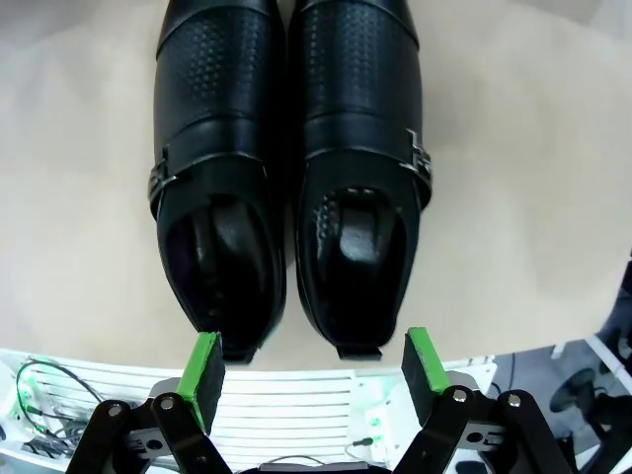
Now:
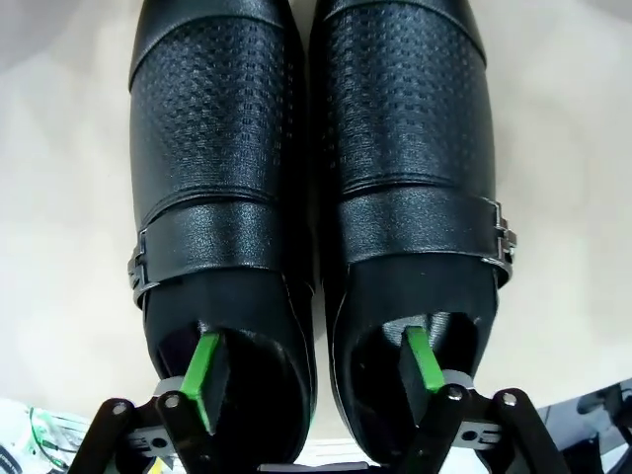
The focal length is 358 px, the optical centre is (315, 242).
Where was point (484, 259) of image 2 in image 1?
[401, 163]
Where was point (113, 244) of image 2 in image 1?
[125, 182]
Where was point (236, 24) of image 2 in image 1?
[240, 12]
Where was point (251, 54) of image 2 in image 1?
[249, 32]
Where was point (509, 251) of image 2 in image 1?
[423, 165]
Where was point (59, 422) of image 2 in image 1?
[44, 387]
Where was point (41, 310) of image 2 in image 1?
[51, 246]
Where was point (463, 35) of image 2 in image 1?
[398, 24]
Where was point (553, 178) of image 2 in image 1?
[484, 139]
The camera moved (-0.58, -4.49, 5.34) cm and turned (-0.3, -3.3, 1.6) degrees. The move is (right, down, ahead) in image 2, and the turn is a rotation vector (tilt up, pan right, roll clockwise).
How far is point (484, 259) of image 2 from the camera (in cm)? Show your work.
Same point in image 1: (401, 163)
Lens distortion: too large to triangulate
Depth ≈ 11.0 cm
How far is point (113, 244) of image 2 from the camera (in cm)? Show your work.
Same point in image 1: (125, 182)
Lens distortion: too large to triangulate
Depth ≈ 20.0 cm
